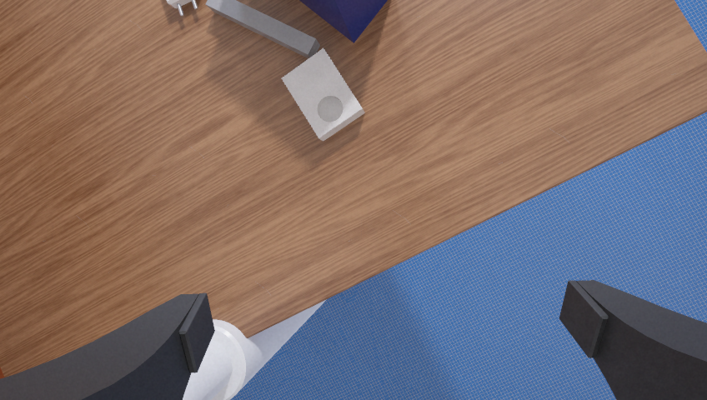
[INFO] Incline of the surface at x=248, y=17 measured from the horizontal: 0°
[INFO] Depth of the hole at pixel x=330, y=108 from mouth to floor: 10mm
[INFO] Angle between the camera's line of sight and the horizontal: 80°
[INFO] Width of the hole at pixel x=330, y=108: 28mm
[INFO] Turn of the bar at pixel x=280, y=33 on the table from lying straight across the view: 28°
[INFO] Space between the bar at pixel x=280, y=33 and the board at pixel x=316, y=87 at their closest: 4mm
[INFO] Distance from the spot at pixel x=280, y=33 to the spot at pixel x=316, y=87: 73mm
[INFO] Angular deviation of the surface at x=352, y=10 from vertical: 0°
